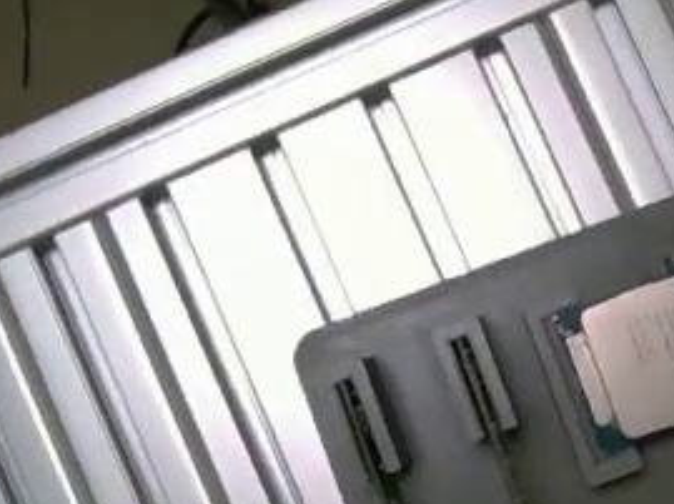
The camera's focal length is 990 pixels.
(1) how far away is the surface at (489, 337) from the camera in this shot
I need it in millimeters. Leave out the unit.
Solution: 303
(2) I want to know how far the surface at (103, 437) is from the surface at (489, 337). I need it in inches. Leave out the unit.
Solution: 5.1
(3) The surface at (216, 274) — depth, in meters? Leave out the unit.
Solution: 0.332
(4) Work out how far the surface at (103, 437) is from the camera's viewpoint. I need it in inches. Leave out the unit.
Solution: 13.0
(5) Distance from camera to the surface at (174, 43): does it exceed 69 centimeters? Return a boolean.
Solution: true
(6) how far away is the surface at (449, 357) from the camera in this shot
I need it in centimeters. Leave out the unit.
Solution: 28.4
